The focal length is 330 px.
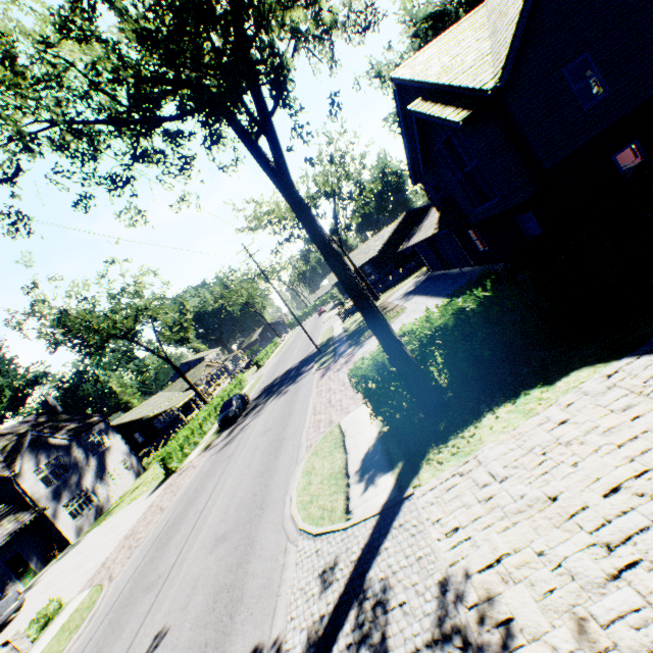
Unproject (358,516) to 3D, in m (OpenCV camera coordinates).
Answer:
(0.72, 4.24, 7.27)

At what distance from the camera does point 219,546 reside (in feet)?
33.6

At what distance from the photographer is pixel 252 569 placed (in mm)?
8125

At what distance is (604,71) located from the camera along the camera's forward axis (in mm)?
11422

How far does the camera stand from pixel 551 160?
464 inches

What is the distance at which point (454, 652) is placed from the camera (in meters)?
4.10

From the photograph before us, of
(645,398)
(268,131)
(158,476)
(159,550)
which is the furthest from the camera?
(158,476)

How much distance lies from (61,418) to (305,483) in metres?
34.9

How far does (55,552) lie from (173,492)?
14510 millimetres

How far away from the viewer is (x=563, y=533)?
4.52 metres

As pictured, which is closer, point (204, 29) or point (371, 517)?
point (204, 29)

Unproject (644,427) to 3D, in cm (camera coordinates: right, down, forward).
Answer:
(499, 158, 512)

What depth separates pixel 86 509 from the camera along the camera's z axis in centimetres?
2736

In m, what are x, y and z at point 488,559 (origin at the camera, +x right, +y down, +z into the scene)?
(2.40, 3.46, 4.84)

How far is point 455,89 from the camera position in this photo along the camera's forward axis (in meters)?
12.8

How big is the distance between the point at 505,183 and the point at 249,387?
1402 inches

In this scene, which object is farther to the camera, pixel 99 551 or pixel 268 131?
pixel 99 551

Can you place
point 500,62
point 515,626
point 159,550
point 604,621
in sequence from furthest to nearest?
point 159,550
point 500,62
point 515,626
point 604,621

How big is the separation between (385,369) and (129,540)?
16.7m

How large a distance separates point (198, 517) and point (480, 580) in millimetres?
12260

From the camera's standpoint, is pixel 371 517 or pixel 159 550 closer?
pixel 371 517

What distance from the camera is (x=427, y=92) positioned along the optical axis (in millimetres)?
15148

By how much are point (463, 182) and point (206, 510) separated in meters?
18.2
